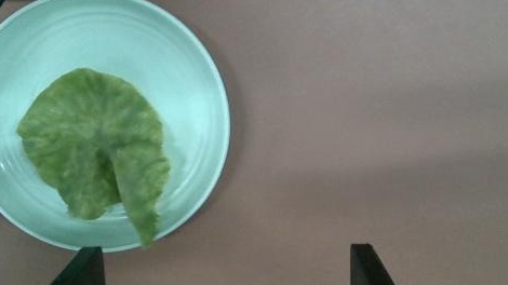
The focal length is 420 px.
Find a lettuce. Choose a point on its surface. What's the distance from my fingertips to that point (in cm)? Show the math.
Where the fingertips would meet: pixel (229, 251), depth ≈ 16.4 cm
Lettuce: pixel (98, 146), depth ≈ 31.6 cm
Forward = object depth − fingertip depth = 31.6 − 16.4 = 15.2 cm
Right of the fingertips ≈ -10.9 cm
Down from the fingertips ≈ -2.4 cm
Straight-line distance = √(forward² + right² + down²) = √(15.2² + (-10.9)² + (-2.4)²) = 18.9 cm
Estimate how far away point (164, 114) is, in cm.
32.4
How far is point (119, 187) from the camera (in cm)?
29.8
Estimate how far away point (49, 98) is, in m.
0.310
